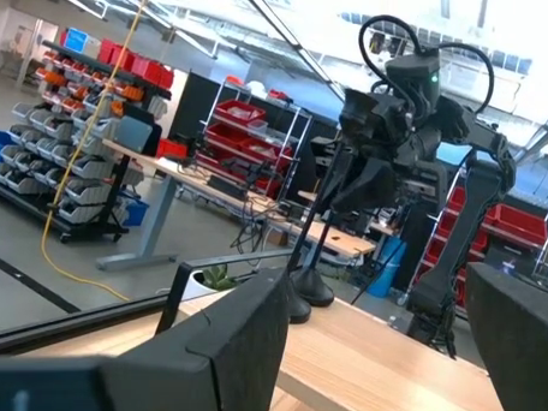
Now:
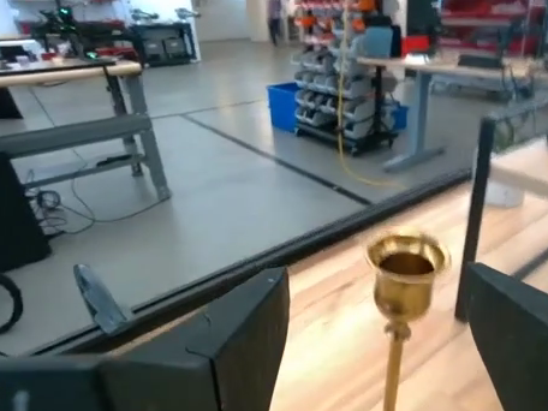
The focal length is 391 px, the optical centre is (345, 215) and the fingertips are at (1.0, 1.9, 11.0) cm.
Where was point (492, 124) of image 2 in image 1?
[188, 271]
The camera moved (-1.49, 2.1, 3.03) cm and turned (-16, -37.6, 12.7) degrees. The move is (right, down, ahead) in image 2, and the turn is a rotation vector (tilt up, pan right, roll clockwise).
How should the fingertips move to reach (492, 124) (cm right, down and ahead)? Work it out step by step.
Match in image 1: (188, 271)
Lens distortion: small
Without the rotation = (188, 271) rotated by (16, 37.6, -12.7) degrees = (458, 161)
Shift in y = 161 − 124 = 37 px
Pixels from centre = 161 − 215 = -54 px
Depth = (focal length × move down − pixels from centre × move ahead) ÷ shift = (391 × 2.1 − (-54) × 3.03) ÷ 37 = (821.1 − (-163.62)) ÷ 37 = 984.72 ÷ 37 = 26.6 cm
Right of the camera = (x − centre x) × depth ÷ focal length = (492 − 345) × 26.6 ÷ 391 = 10.0 cm
Down from the camera = (y − centre y) × depth ÷ focal length = (124 − 215) × 26.6 ÷ 391 = -6.2 cm
Offset = (right, down, depth) − fingertips = (10.0, -6.2, 26.6) − (1.0, 1.9, 11.0) = (9.0, -8.1, 15.6) cm
Between the fingers? no
